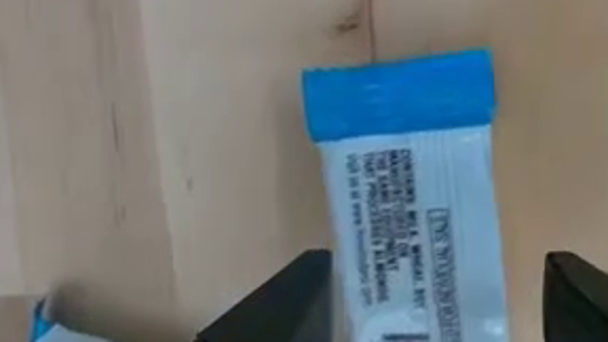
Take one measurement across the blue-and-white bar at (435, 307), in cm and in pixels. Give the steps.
Physical span ≈ 2.8 cm
Edge pixels: (346, 315), (504, 302)
Span in pixels = √((504 - 346)² + (315 - 302)²) = 159 px
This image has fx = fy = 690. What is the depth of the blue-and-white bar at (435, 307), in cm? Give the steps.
Distance = focal length · physical span / span in pixels = 690 · 2.8 / 159 = 12.2 cm
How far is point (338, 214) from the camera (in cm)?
12.3
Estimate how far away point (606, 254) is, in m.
0.12
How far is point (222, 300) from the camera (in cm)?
13.8
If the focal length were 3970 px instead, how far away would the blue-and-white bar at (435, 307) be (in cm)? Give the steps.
Distance = focal length · physical span / span in pixels = 3970 · 2.8 / 159 = 69.9 cm
